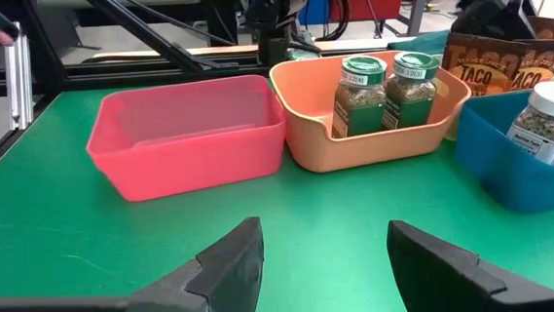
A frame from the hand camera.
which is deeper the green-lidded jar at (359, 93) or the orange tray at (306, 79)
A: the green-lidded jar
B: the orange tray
B

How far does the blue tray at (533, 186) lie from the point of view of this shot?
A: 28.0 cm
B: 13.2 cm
A

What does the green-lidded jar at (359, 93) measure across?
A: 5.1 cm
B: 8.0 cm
A

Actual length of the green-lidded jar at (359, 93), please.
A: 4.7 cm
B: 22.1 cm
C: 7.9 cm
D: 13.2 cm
C

